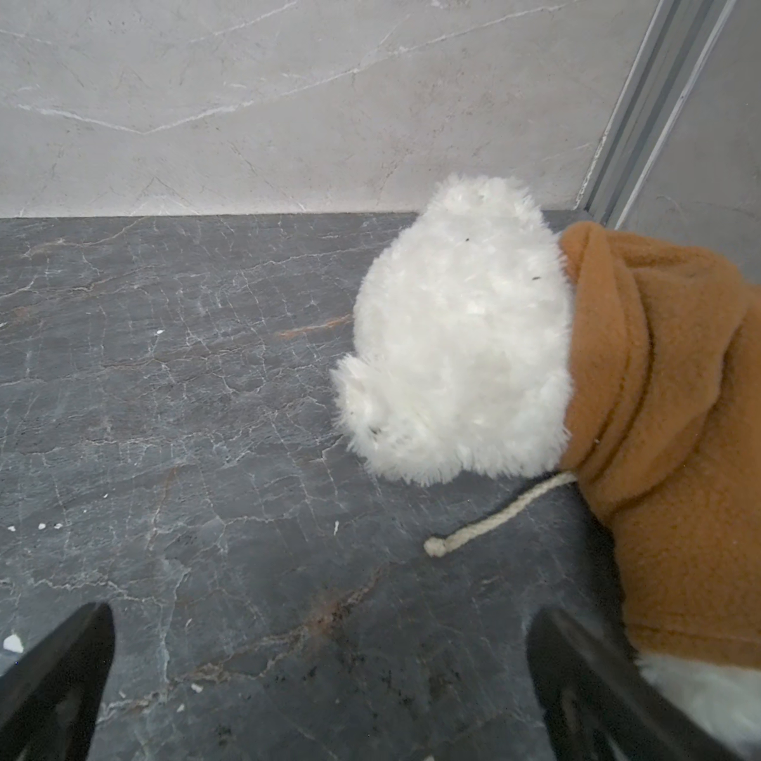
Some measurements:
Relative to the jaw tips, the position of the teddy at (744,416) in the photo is higher.
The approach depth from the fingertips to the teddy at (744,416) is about 55 mm.
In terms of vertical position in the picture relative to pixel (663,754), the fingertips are further up.
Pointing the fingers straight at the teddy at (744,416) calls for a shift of 138 mm right and 16 mm up.
